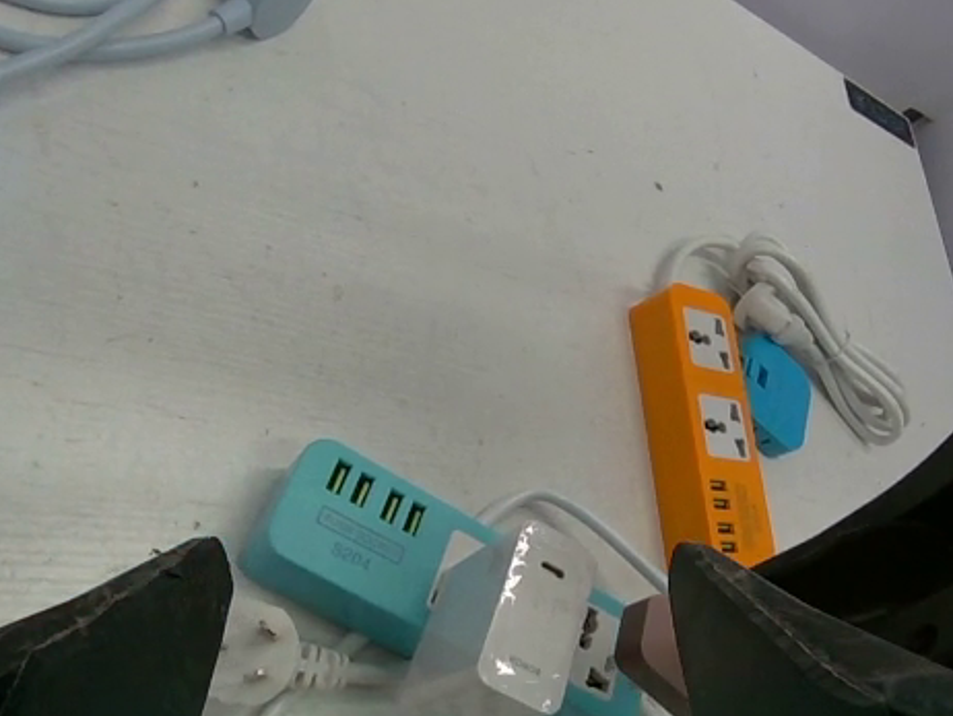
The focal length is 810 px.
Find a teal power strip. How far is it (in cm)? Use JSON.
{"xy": [351, 543], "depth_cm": 27.7}
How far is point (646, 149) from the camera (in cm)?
50.6
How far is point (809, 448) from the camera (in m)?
0.515
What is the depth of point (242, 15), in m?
0.337
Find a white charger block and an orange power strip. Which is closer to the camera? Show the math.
White charger block: pixel (494, 659), depth ≈ 22.5 cm
Orange power strip: pixel (685, 343), depth ≈ 42.2 cm
Compare the depths: 22.5 < 42.2
Closer to the camera: white charger block
